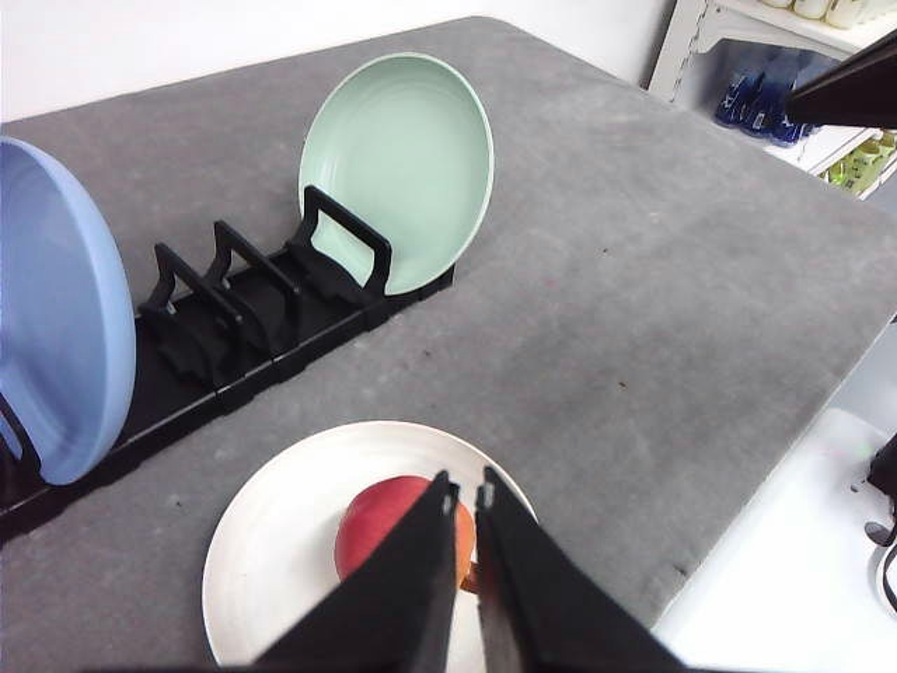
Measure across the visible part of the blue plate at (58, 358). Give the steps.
Physical span ≈ 17.8 cm
Edges: (68, 171), (68, 484)
Apparent span = 484 − 171 = 313 px
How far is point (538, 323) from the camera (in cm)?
58.4
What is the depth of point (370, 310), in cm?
53.5
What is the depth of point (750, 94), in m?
1.662
